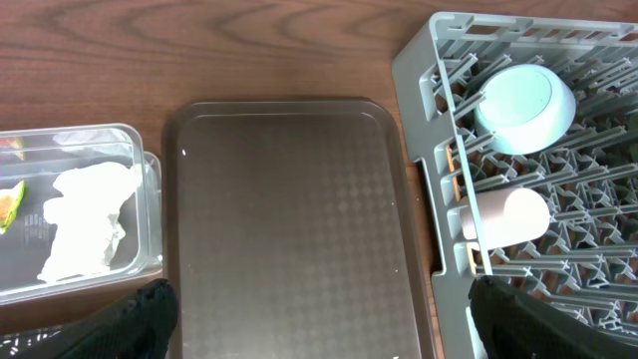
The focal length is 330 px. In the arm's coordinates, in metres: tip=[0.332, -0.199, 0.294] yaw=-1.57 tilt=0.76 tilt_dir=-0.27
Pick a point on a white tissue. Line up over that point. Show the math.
White tissue: pixel (96, 187)
Where the gripper would land: (256, 274)
Offset right in the picture ≈ -0.169 m
Offset up in the picture ≈ 0.083 m
Picture right, in the arm's axes = (cos(yaw), sin(yaw)) = (cos(-1.57), sin(-1.57)) = (0.001, -1.000)
Picture up, in the arm's axes = (-sin(yaw), cos(yaw)) = (1.000, 0.001)
Move = offset right * picture right + offset up * picture up = -0.169 * (0.001, -1.000) + 0.083 * (1.000, 0.001) = (0.083, 0.169) m
Target = tip + move = (0.332, -0.199) + (0.083, 0.169) = (0.415, -0.030) m
Distance to move = sqrt(0.083^2 + 0.169^2) = 0.188 m
Already lined up (within 0.02 m)? 0.188 >= 0.02, so no
